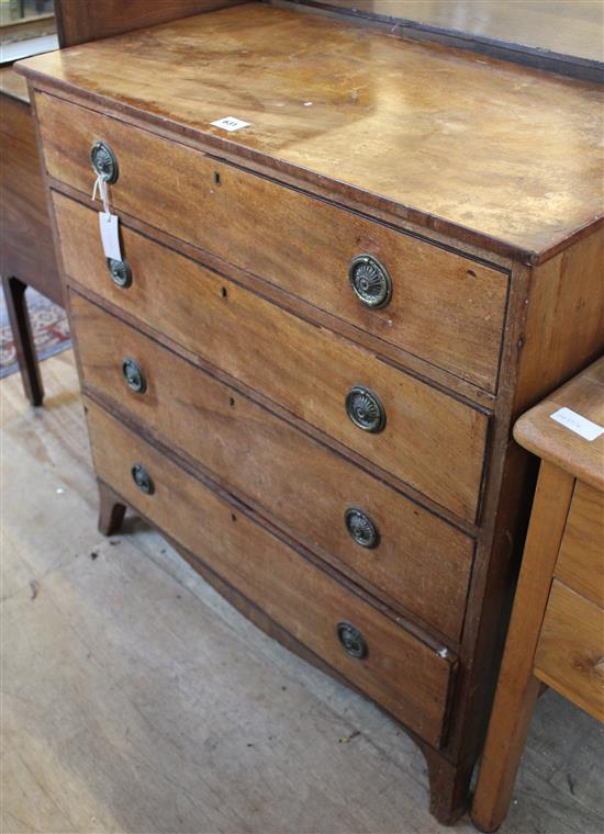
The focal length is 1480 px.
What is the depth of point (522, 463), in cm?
199.9
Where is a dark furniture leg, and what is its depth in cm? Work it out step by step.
Location: (447, 787)
Endpoints: (438, 753), (454, 822)
Apparent size = sqrt((454 - 438)^2 + (822 - 753)^2) = 71 px
Physical size ≈ 11.3 cm
Distance from the camera = focal length * physical size / apparent size = 1480 * 11.3 / 71 = 235.5 cm
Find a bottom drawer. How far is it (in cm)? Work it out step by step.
Location: (279, 579)
Endpoints: (85, 402), (444, 711)
Apparent size = sqrt((444 - 85)^2 + (711 - 402)^2) = 474 px
Physical size ≈ 78.9 cm
Distance from the camera = focal length * physical size / apparent size = 1480 * 78.9 / 474 = 246.4 cm
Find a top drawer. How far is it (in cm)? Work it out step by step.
Location: (293, 241)
Endpoints: (40, 123), (501, 337)
Apparent size = sqrt((501 - 40)^2 + (337 - 123)^2) = 508 px
Physical size ≈ 70.8 cm
Distance from the camera = focal length * physical size / apparent size = 1480 * 70.8 / 508 = 206.3 cm
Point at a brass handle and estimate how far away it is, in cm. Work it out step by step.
Location: (370, 281)
Endpoints: (357, 255), (383, 306)
Apparent size = sqrt((383 - 357)^2 + (306 - 255)^2) = 57 px
Physical size ≈ 7.7 cm
Distance from the camera = focal length * physical size / apparent size = 1480 * 7.7 / 57 = 199.9 cm
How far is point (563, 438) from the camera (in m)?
1.880
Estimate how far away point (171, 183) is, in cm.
221.4
